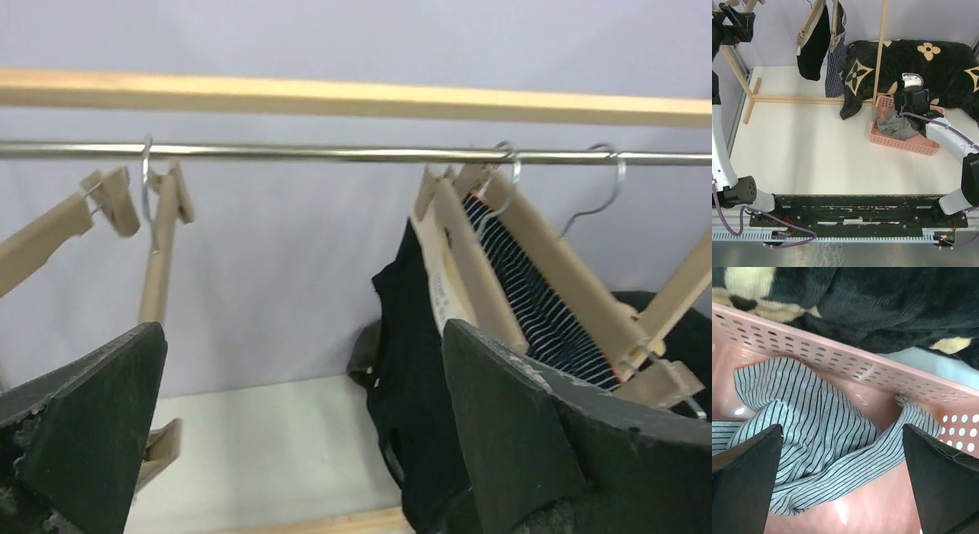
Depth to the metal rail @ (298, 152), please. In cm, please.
26.6
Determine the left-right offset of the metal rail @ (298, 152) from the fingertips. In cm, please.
left 0.4
